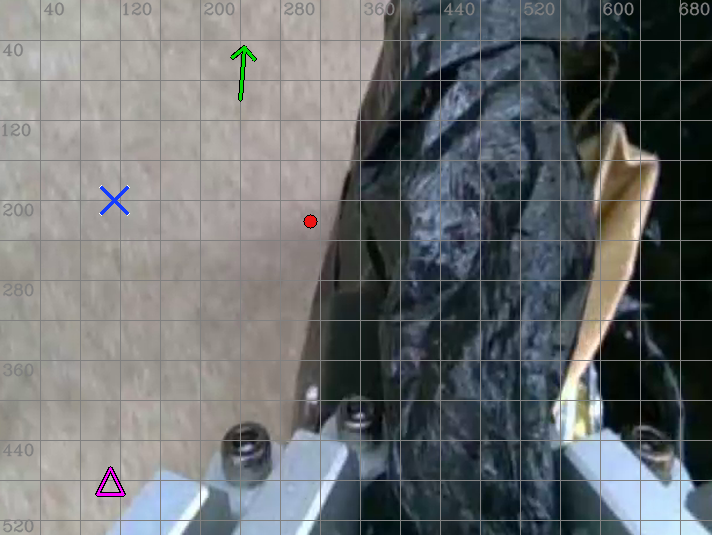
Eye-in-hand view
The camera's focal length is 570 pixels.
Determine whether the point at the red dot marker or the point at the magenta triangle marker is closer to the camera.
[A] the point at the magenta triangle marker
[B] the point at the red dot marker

[A] the point at the magenta triangle marker

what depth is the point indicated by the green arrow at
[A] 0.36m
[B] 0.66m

[A] 0.36m

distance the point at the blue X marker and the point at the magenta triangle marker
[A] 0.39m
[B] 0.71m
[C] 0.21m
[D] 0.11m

[D] 0.11m

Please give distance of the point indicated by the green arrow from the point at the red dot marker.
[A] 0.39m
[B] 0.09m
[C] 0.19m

[B] 0.09m

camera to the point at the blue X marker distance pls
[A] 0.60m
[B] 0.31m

[B] 0.31m

